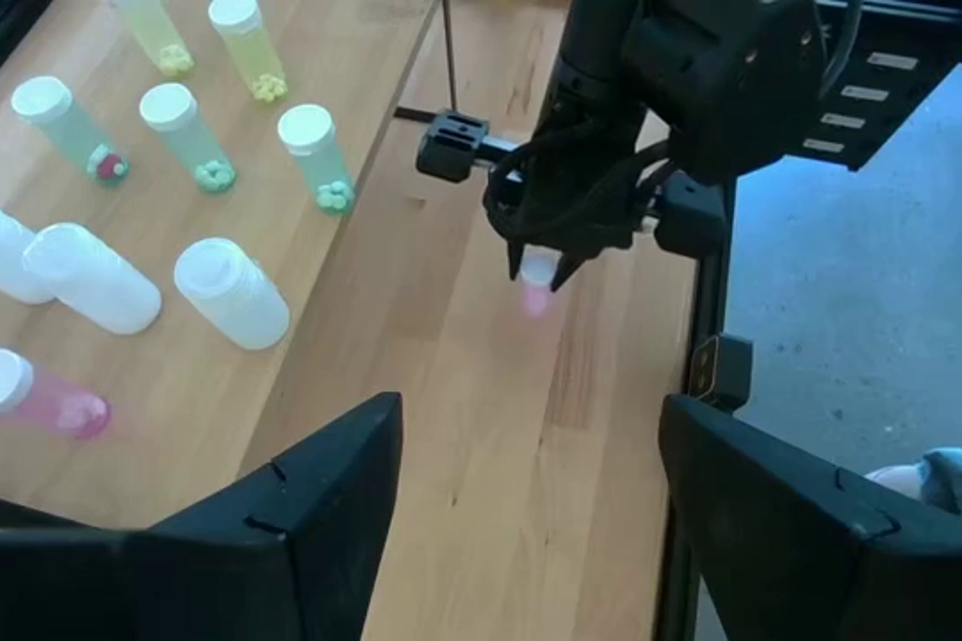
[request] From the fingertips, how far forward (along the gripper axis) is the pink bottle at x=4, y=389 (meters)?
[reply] 0.111
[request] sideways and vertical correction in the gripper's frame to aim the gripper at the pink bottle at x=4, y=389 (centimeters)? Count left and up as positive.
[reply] [+20.3, -4.8]
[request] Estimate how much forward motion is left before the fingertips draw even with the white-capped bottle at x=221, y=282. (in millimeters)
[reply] 144
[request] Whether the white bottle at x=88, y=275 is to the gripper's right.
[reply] no
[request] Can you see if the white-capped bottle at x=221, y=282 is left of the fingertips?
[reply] yes
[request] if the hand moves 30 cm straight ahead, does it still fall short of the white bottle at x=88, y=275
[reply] no
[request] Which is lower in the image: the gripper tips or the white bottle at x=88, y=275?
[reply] the gripper tips
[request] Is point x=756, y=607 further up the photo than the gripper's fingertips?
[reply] no
